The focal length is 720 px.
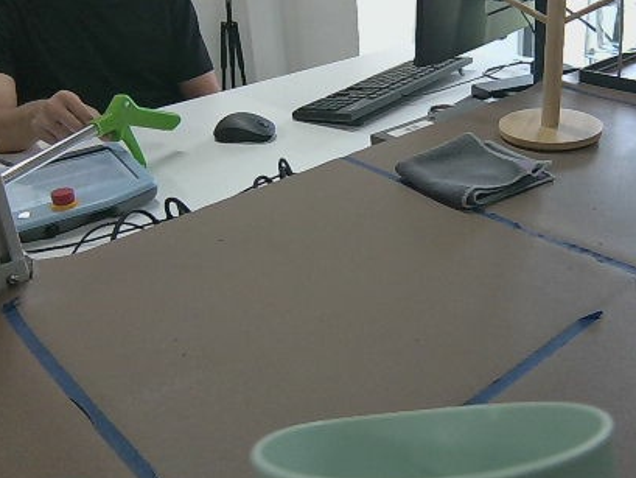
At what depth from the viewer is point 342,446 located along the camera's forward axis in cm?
20.9

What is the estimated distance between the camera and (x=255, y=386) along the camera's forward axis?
502mm

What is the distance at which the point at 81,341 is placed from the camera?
57.0 centimetres

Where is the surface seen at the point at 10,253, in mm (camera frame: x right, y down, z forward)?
(-257, 11, 638)

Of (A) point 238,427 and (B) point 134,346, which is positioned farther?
(B) point 134,346

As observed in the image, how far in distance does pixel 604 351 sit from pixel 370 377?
164mm

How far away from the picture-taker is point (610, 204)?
692mm

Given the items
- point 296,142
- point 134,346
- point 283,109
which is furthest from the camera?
point 283,109

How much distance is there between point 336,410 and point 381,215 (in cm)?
28.2

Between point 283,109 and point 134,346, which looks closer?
point 134,346

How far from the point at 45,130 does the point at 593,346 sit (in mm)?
904

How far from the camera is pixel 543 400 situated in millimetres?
456

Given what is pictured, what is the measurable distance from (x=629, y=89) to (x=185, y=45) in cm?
94.6

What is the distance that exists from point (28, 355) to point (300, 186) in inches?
13.29

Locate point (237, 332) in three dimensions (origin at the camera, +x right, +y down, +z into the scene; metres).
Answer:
(-0.060, 0.070, 0.561)

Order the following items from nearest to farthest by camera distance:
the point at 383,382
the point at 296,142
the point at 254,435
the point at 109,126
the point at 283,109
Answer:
the point at 254,435 → the point at 383,382 → the point at 109,126 → the point at 296,142 → the point at 283,109

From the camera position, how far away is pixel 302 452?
8.08 inches

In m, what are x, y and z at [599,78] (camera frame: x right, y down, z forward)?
(0.419, -0.238, 1.035)

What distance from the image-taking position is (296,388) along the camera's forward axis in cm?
49.6

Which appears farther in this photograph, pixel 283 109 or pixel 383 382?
pixel 283 109

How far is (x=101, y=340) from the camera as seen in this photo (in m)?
0.570

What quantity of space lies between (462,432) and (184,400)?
319mm

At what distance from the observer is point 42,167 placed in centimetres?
111.0
